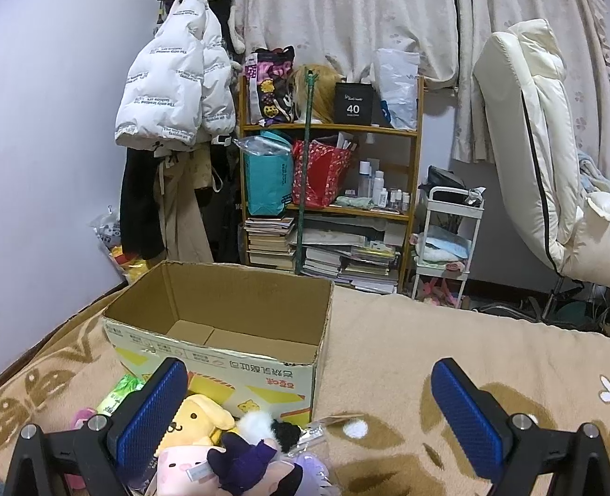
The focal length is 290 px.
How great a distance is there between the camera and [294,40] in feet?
3.50

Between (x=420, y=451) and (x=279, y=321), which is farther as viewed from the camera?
(x=279, y=321)

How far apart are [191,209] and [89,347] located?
2.776ft

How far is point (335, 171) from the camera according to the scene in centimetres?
108.6

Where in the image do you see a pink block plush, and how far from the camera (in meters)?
(182, 479), 0.164 meters

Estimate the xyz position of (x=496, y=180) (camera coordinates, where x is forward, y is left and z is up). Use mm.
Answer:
(1106, -878, 336)

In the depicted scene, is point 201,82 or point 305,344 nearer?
point 305,344

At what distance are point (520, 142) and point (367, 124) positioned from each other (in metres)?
0.55

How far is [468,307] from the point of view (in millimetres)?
1201

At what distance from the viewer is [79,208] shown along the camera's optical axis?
960 mm

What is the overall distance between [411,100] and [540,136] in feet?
1.67

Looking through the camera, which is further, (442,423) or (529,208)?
(529,208)

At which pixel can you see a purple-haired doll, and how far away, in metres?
[278, 491], 0.166 metres

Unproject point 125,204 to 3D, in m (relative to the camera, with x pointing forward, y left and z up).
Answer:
(0.998, 0.720, 0.190)

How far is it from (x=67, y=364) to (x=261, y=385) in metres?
0.37

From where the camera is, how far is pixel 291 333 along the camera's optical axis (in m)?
0.39

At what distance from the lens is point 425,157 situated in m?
1.20

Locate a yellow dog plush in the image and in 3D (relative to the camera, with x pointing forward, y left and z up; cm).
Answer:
(198, 425), at (22.7, 10.4, -16.8)

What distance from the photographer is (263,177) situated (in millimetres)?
1078

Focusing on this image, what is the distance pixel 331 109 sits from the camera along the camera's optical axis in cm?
104.2
